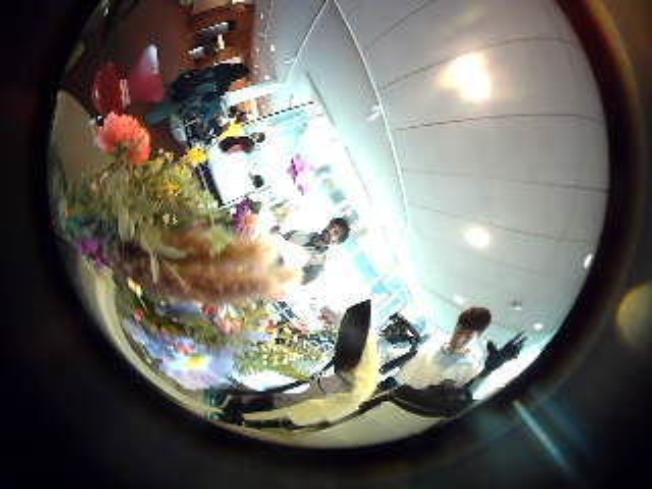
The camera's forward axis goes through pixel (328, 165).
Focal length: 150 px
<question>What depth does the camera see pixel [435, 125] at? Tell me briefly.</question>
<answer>Depth: 146 cm.</answer>
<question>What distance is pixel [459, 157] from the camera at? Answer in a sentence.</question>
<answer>I'd say 132 cm.</answer>
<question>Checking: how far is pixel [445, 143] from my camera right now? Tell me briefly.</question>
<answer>Estimated at 142 cm.</answer>
